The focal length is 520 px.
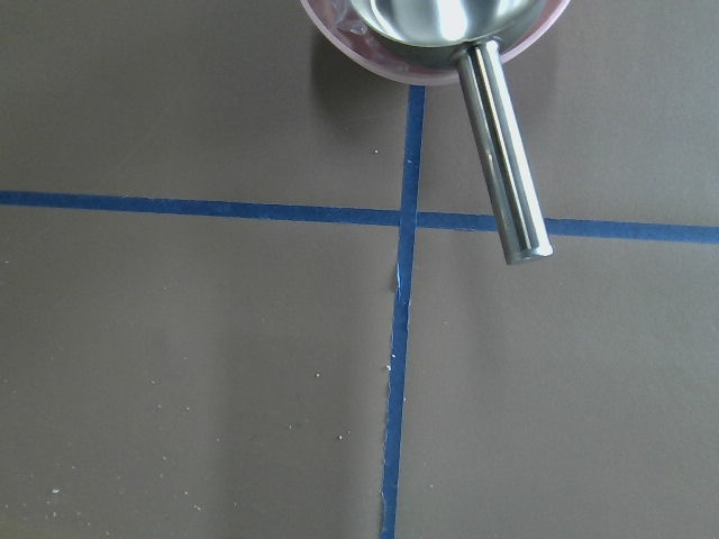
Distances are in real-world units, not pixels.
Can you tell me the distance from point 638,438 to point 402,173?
0.22 m

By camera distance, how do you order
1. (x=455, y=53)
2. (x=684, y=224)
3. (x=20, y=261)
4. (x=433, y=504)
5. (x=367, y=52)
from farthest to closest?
(x=20, y=261)
(x=433, y=504)
(x=684, y=224)
(x=367, y=52)
(x=455, y=53)

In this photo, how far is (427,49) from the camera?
22.6 cm

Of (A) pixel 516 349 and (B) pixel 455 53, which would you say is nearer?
(B) pixel 455 53

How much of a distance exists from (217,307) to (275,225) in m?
0.07

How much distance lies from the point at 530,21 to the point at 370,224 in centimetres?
14.5

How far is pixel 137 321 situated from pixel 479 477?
245 millimetres

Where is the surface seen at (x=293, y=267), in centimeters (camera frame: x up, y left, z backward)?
(0.0, 4.3, -33.6)

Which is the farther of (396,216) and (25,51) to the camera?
(25,51)

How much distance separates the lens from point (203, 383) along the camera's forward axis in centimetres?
34.6

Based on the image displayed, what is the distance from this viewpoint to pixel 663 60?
1.010 feet

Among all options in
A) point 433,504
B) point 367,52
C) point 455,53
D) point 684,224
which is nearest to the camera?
point 455,53

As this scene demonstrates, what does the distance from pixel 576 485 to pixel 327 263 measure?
0.21 metres

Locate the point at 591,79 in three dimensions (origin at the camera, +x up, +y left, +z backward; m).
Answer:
(0.114, -0.139, -0.313)

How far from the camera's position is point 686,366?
313 millimetres

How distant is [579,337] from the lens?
319mm

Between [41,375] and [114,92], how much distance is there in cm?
20.0

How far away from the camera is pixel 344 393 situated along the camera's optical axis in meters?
0.34

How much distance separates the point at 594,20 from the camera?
12.25 inches

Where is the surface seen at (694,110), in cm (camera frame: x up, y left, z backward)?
(9.3, -19.8, -30.7)

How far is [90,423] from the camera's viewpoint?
0.36 metres

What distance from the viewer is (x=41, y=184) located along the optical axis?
0.35 meters

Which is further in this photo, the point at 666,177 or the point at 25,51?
the point at 25,51
